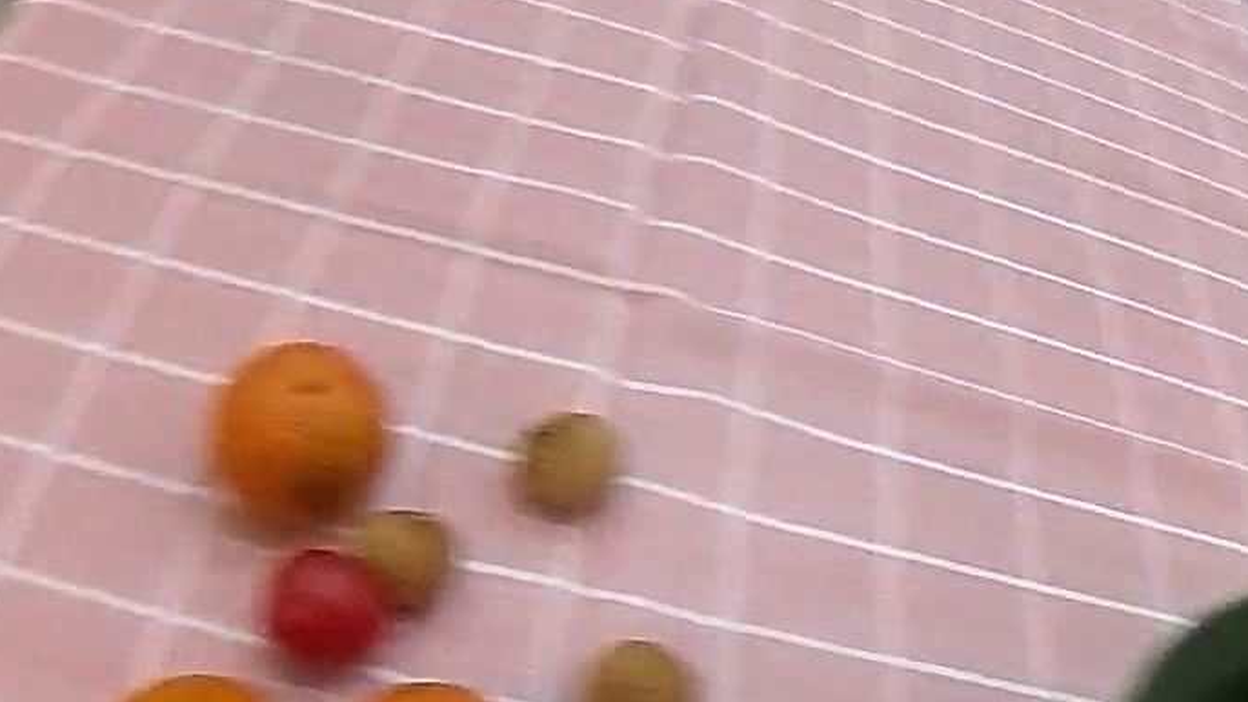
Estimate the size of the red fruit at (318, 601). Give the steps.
Physical size ~ 2.9 cm
Edge pixels: (282, 565), (369, 652)
Size in the image = sqrt((369 - 282)**2 + (652 - 565)**2) = 123 px
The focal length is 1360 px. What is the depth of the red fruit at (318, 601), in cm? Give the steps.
Distance = focal length * physical size / size in the image = 1360 * 2.9 / 123 = 32.1 cm
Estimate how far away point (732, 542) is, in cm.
37.4
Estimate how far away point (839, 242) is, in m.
0.477
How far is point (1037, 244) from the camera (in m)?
0.519
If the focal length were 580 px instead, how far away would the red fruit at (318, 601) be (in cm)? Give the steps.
Distance = focal length * physical size / size in the image = 580 * 2.9 / 123 = 13.7 cm
